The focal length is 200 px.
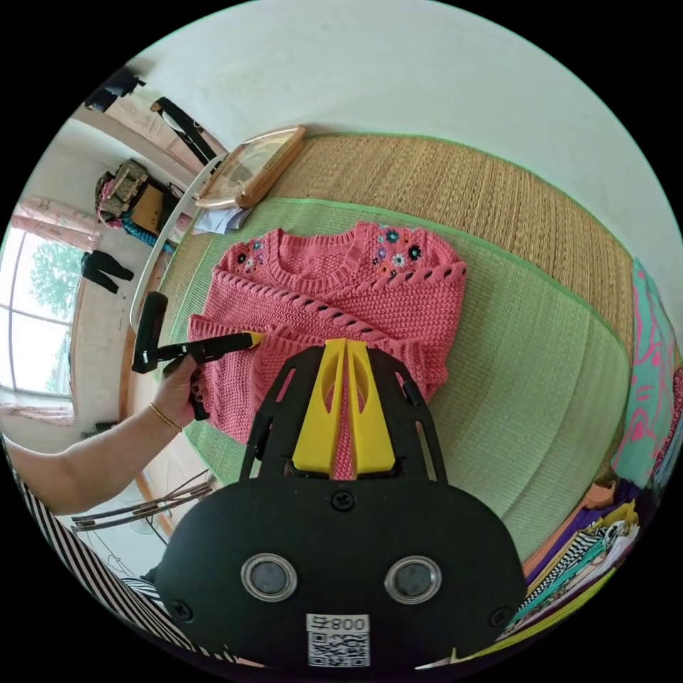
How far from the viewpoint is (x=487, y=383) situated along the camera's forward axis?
256 mm

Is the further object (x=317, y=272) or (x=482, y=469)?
(x=317, y=272)

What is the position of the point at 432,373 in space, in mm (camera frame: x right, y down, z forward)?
(117, 33, 254)

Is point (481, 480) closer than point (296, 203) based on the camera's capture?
Yes

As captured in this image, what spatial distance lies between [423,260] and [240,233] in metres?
0.481

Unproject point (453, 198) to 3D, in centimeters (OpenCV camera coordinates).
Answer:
(20.1, -27.9, 27.8)

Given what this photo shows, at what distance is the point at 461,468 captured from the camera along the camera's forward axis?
0.839 feet

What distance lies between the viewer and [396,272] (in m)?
0.292

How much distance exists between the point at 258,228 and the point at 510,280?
0.558 meters

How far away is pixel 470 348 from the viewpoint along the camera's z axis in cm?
26.8

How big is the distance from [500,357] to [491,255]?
0.167 metres

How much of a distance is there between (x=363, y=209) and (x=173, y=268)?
77.2cm

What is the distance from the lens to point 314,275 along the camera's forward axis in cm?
35.6

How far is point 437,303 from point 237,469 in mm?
519

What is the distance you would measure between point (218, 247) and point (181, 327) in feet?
0.921

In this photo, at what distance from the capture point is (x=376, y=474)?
2.36 inches

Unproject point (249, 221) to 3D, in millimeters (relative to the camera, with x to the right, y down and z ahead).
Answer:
(-261, -347, 448)

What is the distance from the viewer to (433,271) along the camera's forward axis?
0.252 metres

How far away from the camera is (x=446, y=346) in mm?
251

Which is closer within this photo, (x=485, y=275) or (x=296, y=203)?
(x=485, y=275)

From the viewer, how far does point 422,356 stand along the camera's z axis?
0.816ft
